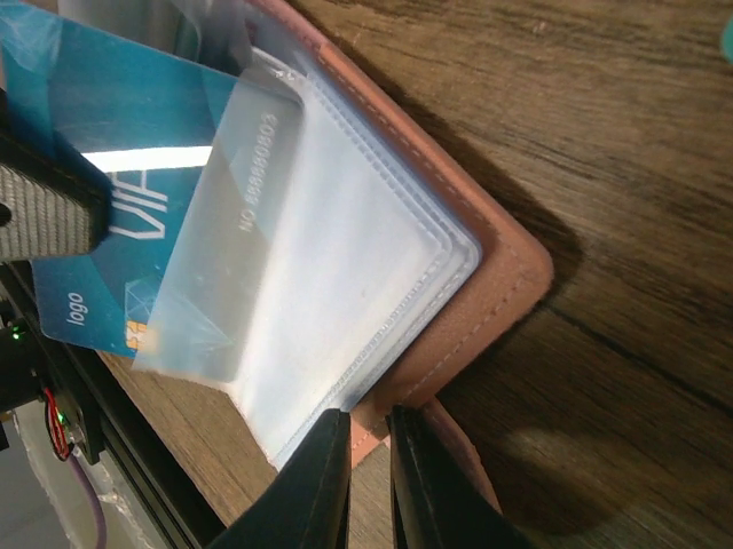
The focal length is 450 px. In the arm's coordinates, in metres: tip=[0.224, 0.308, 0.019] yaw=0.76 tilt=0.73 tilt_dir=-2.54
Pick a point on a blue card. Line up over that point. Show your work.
Blue card: pixel (126, 149)
Going straight down, the gripper lands at: (371, 435)
Gap right in the image ≈ -0.044 m
Gap up in the image ≈ 0.058 m
Image right, in the arm's axes = (cos(yaw), sin(yaw)) = (cos(0.76), sin(0.76)) = (0.725, 0.689)
Image up, in the arm's axes = (-sin(yaw), cos(yaw)) = (-0.689, 0.725)
Move = gap right · image right + gap up · image up = -0.044 · (0.725, 0.689) + 0.058 · (-0.689, 0.725) = (-0.072, 0.012) m
New position = tip + move = (0.224, 0.308) + (-0.072, 0.012) = (0.152, 0.320) m
Length of the move = √((-0.072)² + 0.012²) = 0.073 m
Lined up to begin with (within 0.02 m)? 0.073 ≥ 0.02, so no
